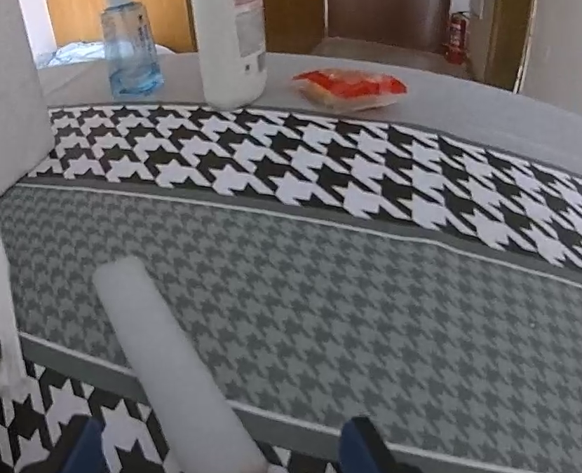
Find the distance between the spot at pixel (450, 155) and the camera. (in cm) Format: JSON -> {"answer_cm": 27.3}
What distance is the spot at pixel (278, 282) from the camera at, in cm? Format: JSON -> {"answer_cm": 17.8}
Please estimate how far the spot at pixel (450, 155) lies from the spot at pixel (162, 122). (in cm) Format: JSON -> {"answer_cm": 20.6}
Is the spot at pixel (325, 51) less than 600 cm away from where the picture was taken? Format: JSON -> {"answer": true}
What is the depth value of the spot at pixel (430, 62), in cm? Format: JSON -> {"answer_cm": 311.6}
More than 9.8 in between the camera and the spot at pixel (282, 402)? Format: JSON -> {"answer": false}
